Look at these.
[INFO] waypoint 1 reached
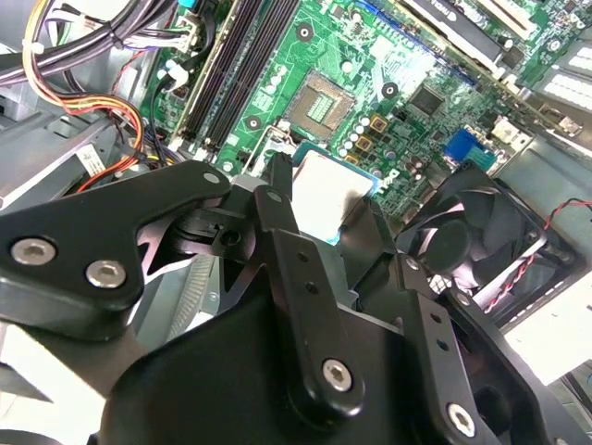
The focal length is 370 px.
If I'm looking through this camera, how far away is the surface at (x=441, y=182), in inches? 10.8 inches
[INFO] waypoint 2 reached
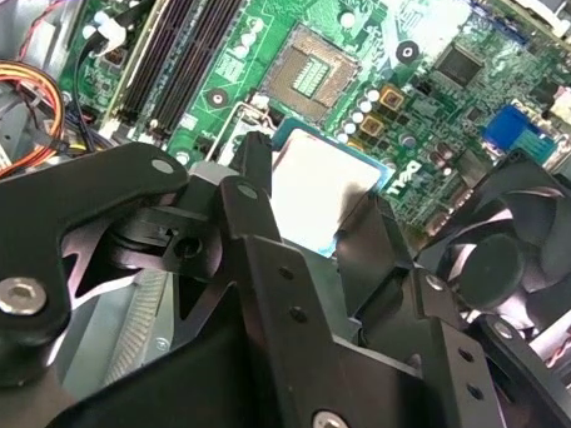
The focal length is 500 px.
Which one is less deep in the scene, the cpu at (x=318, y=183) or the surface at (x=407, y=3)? the cpu at (x=318, y=183)
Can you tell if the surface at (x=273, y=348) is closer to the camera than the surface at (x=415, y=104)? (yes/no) yes
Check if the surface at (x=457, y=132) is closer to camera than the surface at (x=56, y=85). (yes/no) no
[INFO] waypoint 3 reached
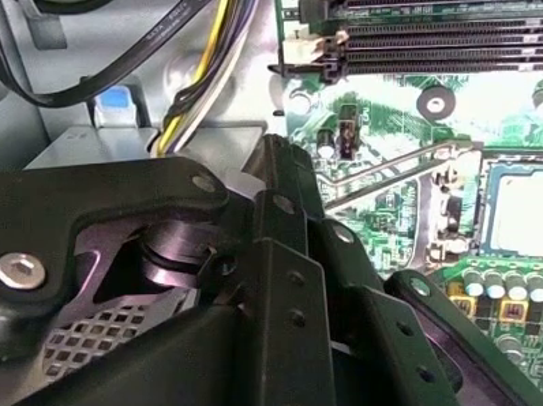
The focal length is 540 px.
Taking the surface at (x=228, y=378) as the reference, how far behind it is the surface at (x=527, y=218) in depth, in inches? 4.3 inches
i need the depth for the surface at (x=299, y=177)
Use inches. 5.8 inches
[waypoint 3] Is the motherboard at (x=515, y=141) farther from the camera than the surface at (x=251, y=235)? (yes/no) yes
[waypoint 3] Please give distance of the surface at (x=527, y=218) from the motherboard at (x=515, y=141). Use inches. 1.1 inches
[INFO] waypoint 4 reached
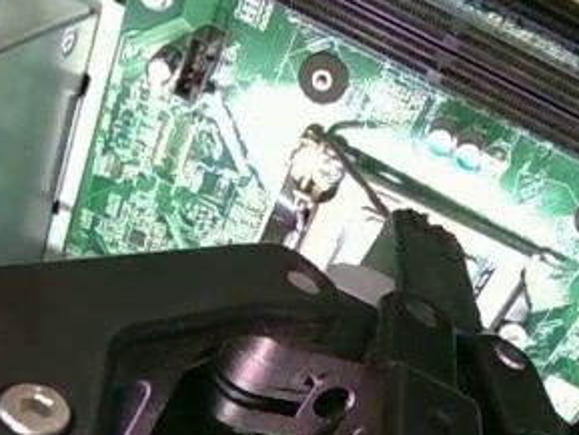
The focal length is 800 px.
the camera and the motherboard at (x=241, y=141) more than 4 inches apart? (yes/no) yes
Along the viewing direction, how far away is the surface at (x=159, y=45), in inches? 7.9 inches
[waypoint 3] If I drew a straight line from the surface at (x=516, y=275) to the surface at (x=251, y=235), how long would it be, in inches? 5.5 inches
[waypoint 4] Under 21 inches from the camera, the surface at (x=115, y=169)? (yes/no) yes
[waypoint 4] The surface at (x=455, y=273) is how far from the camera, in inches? 5.6 inches
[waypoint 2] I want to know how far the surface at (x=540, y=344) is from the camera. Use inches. 7.1 inches
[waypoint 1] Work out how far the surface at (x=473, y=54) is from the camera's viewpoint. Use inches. 7.6 inches
